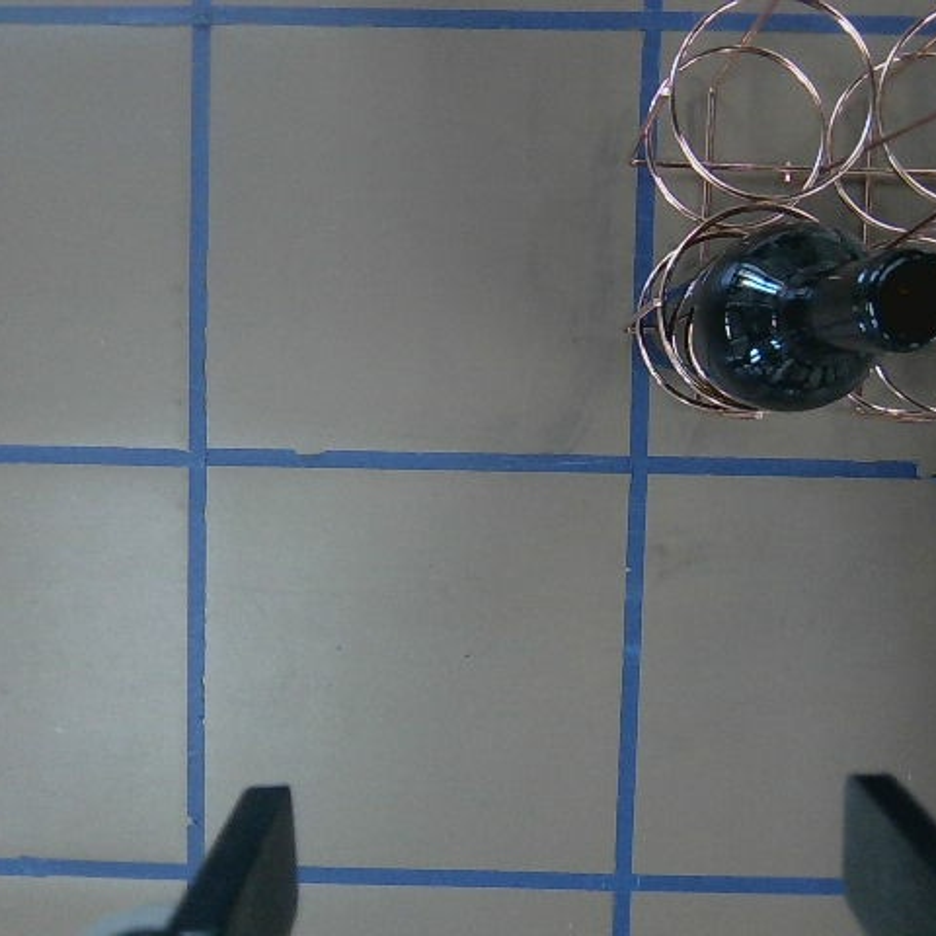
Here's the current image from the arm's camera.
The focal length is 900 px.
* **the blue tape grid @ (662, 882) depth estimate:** 52 cm
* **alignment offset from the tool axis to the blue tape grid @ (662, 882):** right: 8 cm and down: 21 cm
